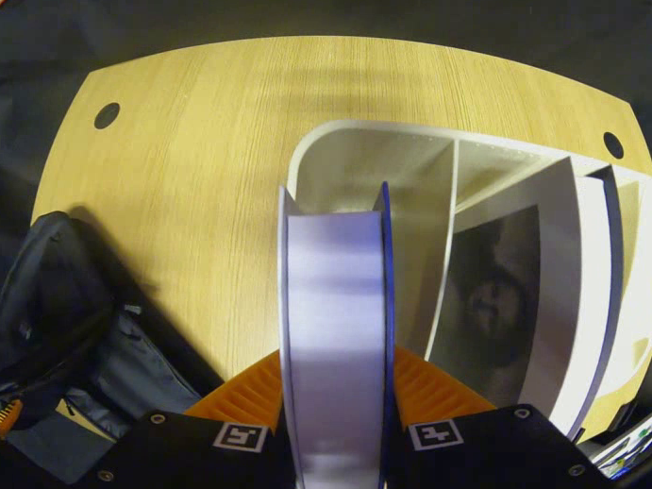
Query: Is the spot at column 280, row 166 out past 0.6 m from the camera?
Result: No.
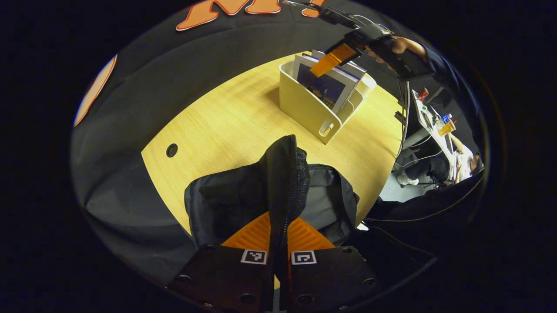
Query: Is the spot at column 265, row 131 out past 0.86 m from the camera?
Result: No.
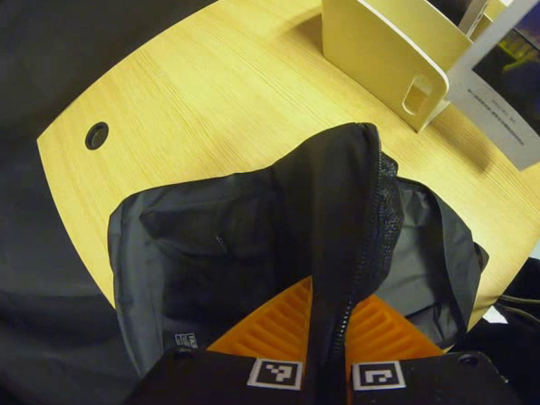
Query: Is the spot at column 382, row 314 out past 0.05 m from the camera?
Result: Yes.
